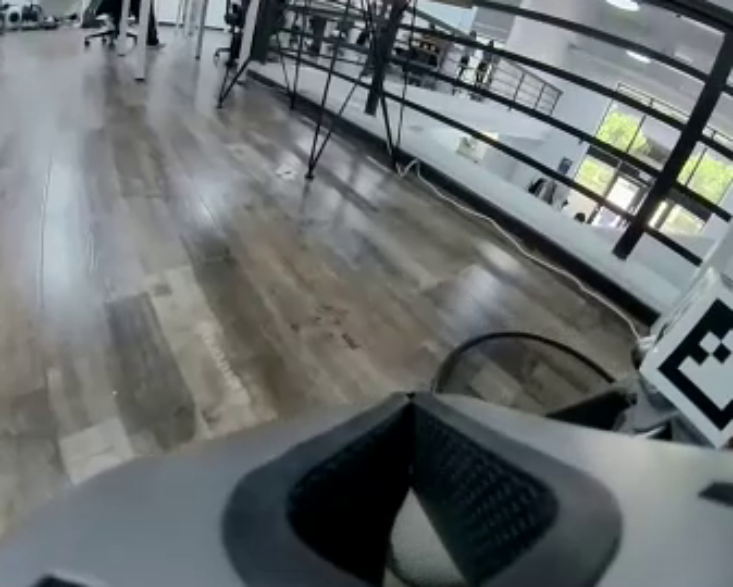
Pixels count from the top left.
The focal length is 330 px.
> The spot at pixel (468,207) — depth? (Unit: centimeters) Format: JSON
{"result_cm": 119}
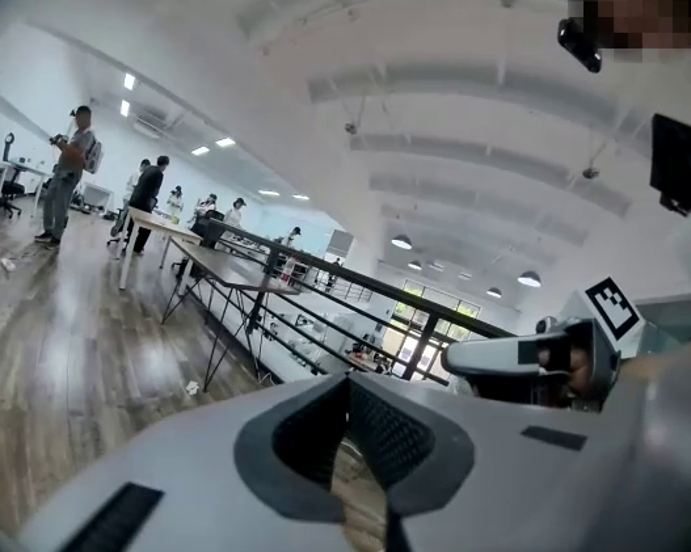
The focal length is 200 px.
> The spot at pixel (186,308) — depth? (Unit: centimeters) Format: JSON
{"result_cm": 176}
